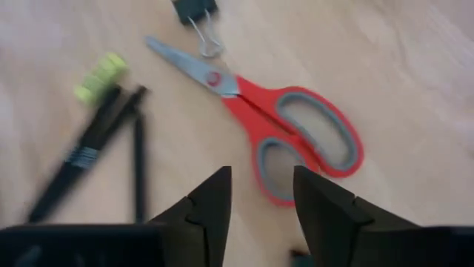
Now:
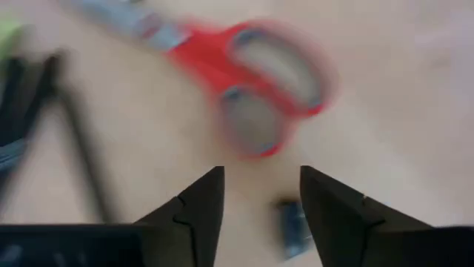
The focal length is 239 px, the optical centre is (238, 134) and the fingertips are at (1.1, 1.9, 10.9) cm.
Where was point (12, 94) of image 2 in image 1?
[103, 114]
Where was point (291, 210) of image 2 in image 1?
[303, 259]
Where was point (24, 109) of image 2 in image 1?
[107, 126]
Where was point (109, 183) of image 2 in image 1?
[152, 196]
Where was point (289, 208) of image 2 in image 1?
[301, 257]
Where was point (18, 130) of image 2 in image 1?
[99, 141]
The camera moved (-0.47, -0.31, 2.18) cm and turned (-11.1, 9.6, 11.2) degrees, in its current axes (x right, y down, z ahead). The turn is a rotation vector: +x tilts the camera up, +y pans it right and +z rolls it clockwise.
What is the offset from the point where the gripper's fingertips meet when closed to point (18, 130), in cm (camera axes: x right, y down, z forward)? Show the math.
Same point in image 1: (99, 141)
Lens distortion: small, but the point shifts too little to triangulate reliably
Estimated depth ≈ 15.0 cm
Right of the camera = (x - centre x) × depth / focal length = (18 - 238) × 15.0 / 239 = -13.8 cm
Down from the camera = (y - centre y) × depth / focal length = (130 - 134) × 15.0 / 239 = -0.3 cm
From the fingertips = (right, down, depth) - fingertips = (-13.8, -0.3, 15.0) - (1.1, 1.9, 10.9) = (-14.9, -2.2, 4.1) cm
Between the fingers? no
